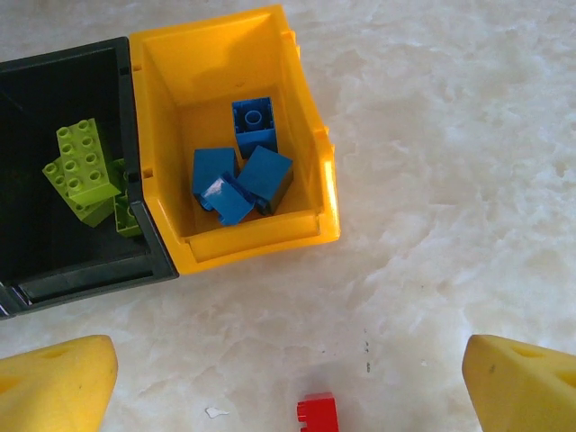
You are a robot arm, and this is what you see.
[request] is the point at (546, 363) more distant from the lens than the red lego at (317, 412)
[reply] no
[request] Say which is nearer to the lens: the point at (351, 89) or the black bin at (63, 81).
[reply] black bin at (63, 81)
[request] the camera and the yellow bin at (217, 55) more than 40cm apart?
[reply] no
